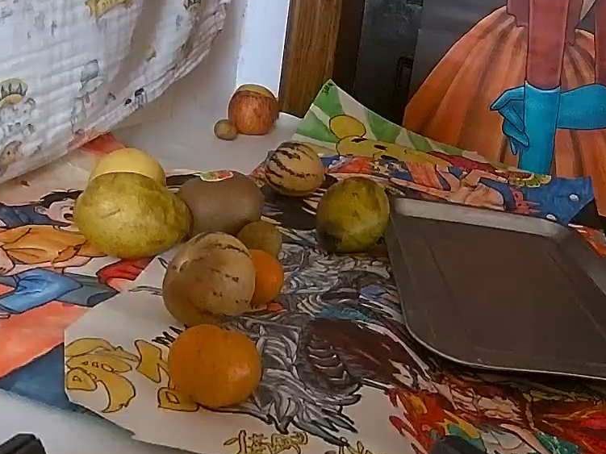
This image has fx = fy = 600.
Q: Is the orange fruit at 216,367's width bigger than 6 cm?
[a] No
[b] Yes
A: a
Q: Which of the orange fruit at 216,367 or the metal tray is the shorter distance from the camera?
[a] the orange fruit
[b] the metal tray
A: a
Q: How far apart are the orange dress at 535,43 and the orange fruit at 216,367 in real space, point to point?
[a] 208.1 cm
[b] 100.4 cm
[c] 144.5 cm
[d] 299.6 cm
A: b
